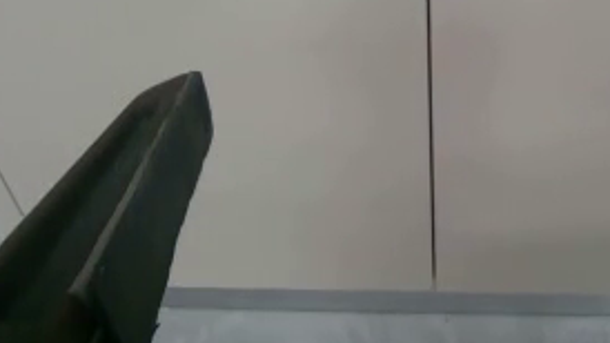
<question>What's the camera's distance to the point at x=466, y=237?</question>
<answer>71.0 cm</answer>
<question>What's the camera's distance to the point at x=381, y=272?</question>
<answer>76.0 cm</answer>
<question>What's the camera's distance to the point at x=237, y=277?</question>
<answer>79.2 cm</answer>
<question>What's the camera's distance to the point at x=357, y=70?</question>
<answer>58.9 cm</answer>
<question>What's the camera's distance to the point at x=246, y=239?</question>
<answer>75.3 cm</answer>
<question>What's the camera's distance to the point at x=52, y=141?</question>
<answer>69.6 cm</answer>
